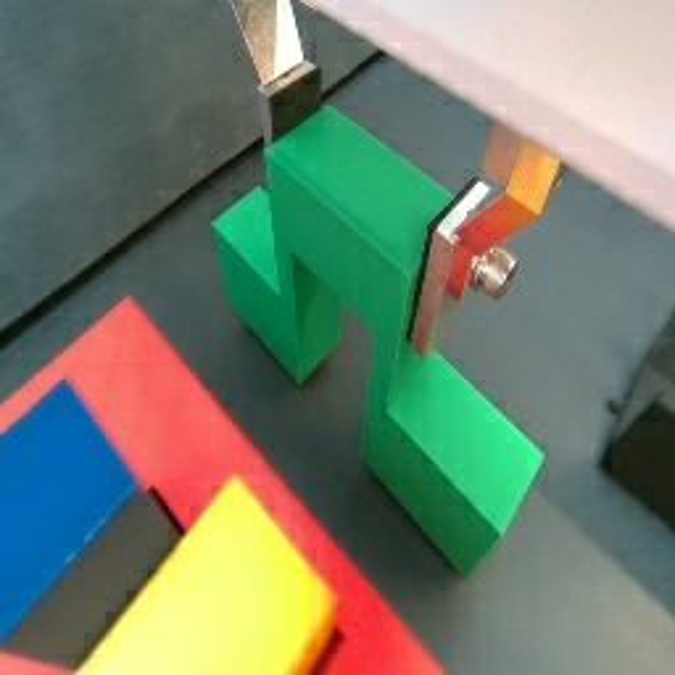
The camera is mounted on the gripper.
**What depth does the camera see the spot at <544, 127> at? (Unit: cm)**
6.4 centimetres

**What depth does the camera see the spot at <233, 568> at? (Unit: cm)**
10.2 centimetres

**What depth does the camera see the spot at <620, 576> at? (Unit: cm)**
17.9 centimetres

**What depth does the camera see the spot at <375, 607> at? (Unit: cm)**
12.3 centimetres

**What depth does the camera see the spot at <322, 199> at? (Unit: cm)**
13.9 centimetres

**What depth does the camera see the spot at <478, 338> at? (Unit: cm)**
23.8 centimetres

